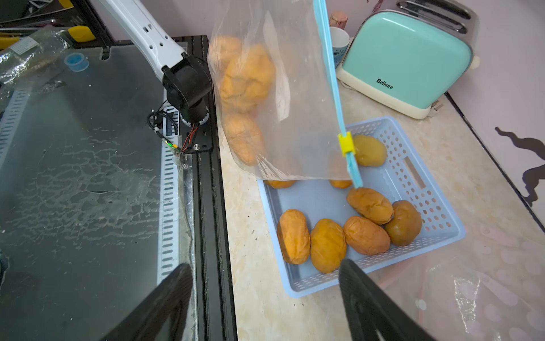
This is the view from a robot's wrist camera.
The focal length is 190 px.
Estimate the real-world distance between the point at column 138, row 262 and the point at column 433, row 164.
Around 70.3 centimeters.
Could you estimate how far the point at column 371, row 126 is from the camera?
The camera is 44.4 centimeters from the point at column 371, row 126.
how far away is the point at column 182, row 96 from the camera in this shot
Approximately 36.9 centimeters.
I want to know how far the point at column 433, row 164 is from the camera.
The depth is 48.7 centimeters.
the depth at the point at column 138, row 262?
Its depth is about 35.9 centimeters.
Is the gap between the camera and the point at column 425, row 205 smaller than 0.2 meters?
no
